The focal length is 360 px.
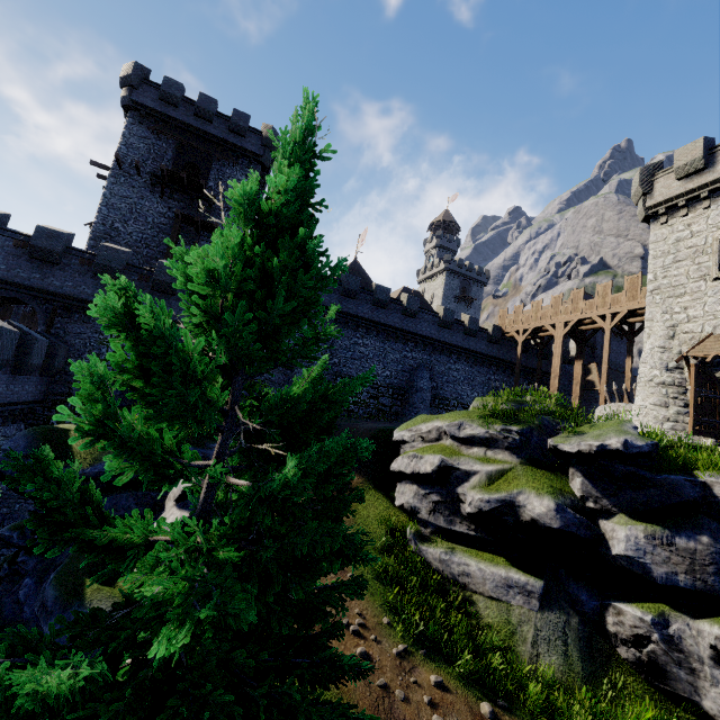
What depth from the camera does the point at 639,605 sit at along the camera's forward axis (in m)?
10.3

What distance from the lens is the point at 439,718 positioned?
319 inches

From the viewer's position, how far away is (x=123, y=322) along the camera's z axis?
3.33 meters

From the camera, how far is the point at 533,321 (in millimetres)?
32906

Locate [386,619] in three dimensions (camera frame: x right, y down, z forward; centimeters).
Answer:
(77, 755, 1048)

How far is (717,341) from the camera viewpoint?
17844mm

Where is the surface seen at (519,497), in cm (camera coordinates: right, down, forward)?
(529, 458, 1196)

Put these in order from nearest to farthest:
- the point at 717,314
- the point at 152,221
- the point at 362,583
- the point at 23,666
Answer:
the point at 23,666, the point at 362,583, the point at 717,314, the point at 152,221

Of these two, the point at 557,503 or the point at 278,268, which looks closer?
the point at 278,268

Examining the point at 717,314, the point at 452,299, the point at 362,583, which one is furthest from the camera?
the point at 452,299

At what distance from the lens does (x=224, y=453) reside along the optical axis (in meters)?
4.56

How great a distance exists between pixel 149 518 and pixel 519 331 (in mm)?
36574

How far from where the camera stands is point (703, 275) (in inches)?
757

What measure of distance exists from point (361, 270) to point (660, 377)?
3670 centimetres

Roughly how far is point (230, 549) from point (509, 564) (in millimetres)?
11449

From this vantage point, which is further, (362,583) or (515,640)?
(515,640)

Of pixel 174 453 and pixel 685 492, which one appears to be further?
pixel 685 492

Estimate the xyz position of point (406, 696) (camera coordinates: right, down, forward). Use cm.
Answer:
(110, 796, 850)

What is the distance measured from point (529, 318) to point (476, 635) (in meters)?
28.2

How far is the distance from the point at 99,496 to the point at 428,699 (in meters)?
8.94

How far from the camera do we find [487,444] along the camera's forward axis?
44.7ft

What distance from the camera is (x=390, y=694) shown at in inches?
332

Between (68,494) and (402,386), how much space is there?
29.3 m
